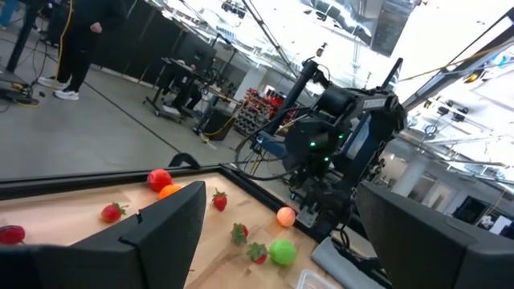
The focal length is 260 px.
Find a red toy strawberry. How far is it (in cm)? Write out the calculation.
Pixel: (258, 252)
Edges: (255, 263), (259, 244)
Span in the image = √((259 - 255)² + (263 - 244)²) = 19 px
Real span ≈ 3.4 cm
Distance from the camera = focal length · real span / span in the image = 260 · 3.4 / 19 = 46.5 cm
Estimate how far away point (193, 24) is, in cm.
474.7
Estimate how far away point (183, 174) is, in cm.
70.0
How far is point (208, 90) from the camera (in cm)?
456.6
